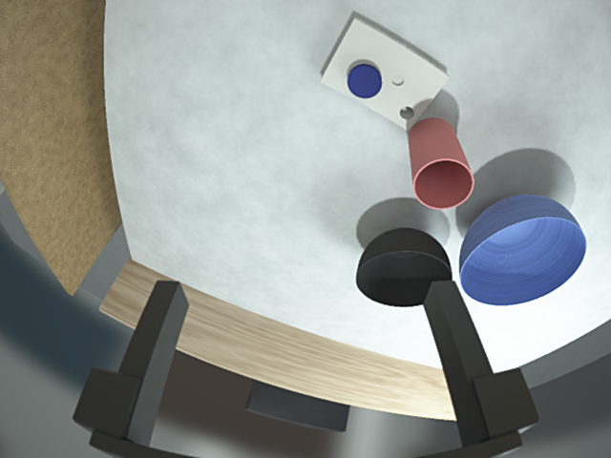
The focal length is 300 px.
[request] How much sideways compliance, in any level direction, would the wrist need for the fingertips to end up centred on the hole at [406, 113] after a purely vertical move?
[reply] 7 centimetres
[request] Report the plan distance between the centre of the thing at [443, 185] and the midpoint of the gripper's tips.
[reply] 12 centimetres
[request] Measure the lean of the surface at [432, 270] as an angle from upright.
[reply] 31°
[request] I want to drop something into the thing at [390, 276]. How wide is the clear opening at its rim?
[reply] 15 centimetres
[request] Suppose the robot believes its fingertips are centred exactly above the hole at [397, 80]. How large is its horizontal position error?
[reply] 5 centimetres
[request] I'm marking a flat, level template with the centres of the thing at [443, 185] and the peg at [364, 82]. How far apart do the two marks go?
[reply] 12 centimetres
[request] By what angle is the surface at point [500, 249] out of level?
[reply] 35°
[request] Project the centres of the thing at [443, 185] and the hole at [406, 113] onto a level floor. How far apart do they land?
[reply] 6 centimetres
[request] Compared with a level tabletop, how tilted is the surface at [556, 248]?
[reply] 58°
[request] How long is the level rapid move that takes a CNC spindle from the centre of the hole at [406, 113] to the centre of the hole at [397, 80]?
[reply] 4 centimetres
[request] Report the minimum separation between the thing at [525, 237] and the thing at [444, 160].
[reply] 7 centimetres
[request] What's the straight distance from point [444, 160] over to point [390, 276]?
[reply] 24 centimetres
